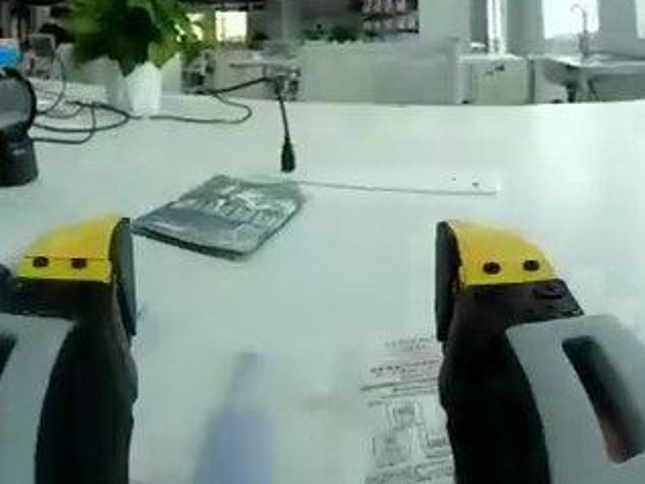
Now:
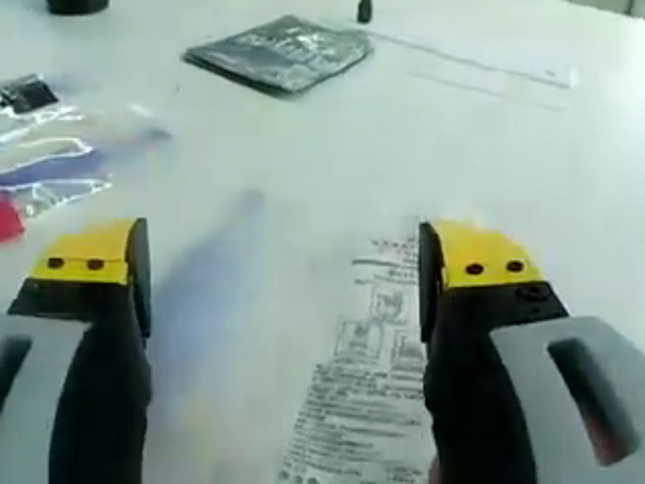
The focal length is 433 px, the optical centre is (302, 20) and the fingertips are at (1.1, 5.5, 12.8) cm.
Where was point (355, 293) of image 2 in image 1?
[372, 414]
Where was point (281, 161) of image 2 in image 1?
[260, 319]
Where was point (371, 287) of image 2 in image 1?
[384, 406]
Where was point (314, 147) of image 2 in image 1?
[284, 301]
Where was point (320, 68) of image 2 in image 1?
[264, 224]
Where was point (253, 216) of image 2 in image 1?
[253, 374]
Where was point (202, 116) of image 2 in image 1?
[168, 290]
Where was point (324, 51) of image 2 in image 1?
[263, 207]
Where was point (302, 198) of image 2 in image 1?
[291, 348]
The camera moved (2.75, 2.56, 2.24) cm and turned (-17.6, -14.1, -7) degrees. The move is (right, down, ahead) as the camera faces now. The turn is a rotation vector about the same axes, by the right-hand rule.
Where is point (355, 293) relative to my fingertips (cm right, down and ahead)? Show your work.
Match in image 1: (372, 414)
Lens distortion: too large to triangulate
Depth ≈ 14.5 cm
Right of the camera ≈ 2.1 cm
Down from the camera ≈ 10.8 cm
From the fingertips = (right, down, depth) − fingertips = (2.1, 10.8, 14.5) − (1.1, 5.5, 12.8) = (1.0, 5.3, 1.7) cm
Between the fingers? no
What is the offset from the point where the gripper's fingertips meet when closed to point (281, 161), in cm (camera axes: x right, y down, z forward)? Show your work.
Match in image 1: (260, 319)
Lens distortion: too large to triangulate
Depth ≈ 23.7 cm
Right of the camera ≈ -1.2 cm
Down from the camera ≈ 8.1 cm
From the fingertips = (right, down, depth) − fingertips = (-1.2, 8.1, 23.7) − (1.1, 5.5, 12.8) = (-2.3, 2.6, 10.9) cm
Between the fingers? no
